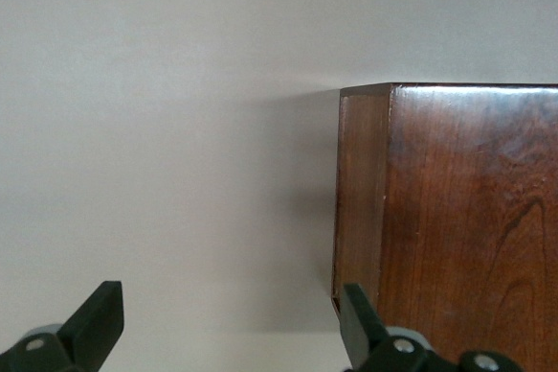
To be level with the box @ (461,217), the gripper must still advance 218 mm.
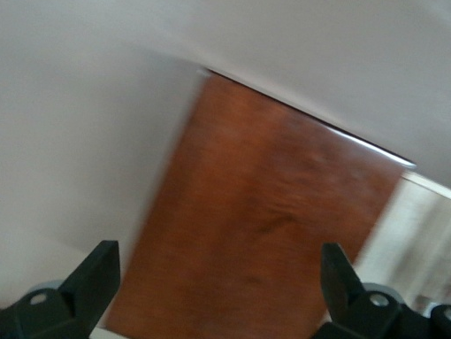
To be level with the box @ (265,207), the gripper must still advance 231 mm.
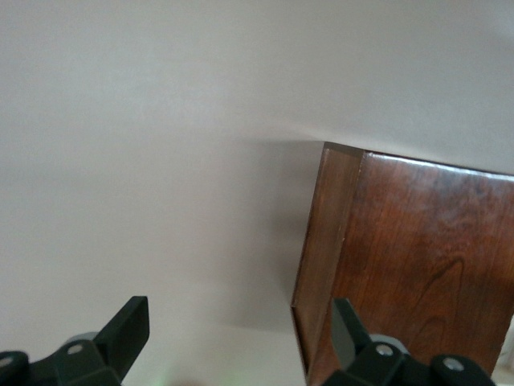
To be level with the box @ (418,256), the gripper must still advance 238 mm.
